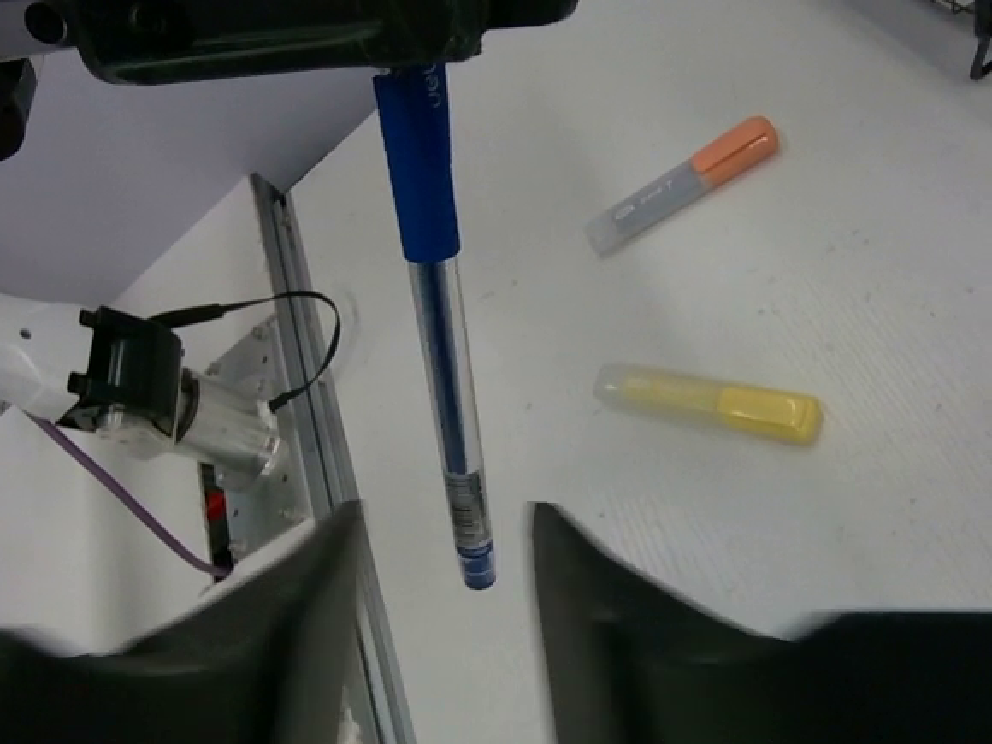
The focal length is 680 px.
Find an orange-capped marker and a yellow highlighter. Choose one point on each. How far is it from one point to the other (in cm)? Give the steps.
Orange-capped marker: at (749, 141), depth ≈ 37.2 cm
Yellow highlighter: at (777, 414), depth ≈ 32.2 cm
Difference in the image plane ≈ 15.3 cm
Depth difference = 37.2 - 32.2 = 5.0 cm
Straight-line distance = √(difference in the image plane² + depth difference²) = √(15.3² + 5.0²) = 16.1 cm
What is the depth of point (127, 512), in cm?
66.3
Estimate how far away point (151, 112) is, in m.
0.614
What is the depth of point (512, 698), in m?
0.376
